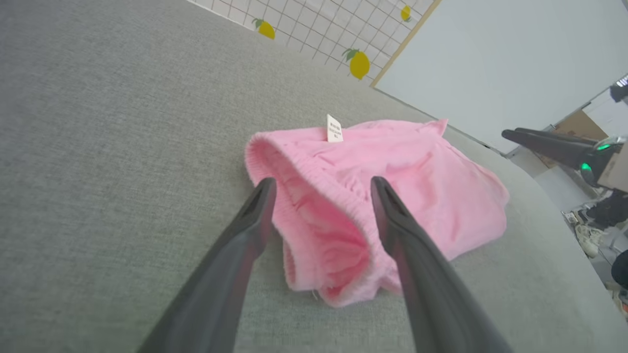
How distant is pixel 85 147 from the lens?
13.2cm

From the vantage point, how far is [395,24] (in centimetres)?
75.5

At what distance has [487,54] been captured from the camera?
993mm

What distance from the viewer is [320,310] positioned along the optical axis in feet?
0.471

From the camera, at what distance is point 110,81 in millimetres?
163

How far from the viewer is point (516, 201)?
393 millimetres

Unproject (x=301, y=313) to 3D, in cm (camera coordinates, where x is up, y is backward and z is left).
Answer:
(-8.5, -13.8, 0.7)

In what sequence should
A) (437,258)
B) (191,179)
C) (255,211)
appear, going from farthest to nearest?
(191,179), (255,211), (437,258)

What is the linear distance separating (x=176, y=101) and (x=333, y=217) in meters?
0.145

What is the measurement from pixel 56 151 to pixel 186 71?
0.367 feet

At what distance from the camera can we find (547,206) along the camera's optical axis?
0.479 metres

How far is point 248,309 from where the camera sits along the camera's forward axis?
5.00 inches

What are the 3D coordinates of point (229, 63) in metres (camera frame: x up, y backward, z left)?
(0.105, -0.239, 0.084)

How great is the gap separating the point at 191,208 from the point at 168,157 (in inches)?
1.49

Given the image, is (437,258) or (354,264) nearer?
(437,258)

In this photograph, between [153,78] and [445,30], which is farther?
[445,30]

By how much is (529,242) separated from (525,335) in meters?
0.156

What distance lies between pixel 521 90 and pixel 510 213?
1160 mm

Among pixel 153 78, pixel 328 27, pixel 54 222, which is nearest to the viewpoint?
pixel 54 222

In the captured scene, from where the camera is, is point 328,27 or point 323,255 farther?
point 328,27

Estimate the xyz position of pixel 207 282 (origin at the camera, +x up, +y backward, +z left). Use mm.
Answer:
(-30, -62, 28)

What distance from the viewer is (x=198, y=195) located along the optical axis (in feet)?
0.480

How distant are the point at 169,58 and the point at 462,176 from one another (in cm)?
33.0
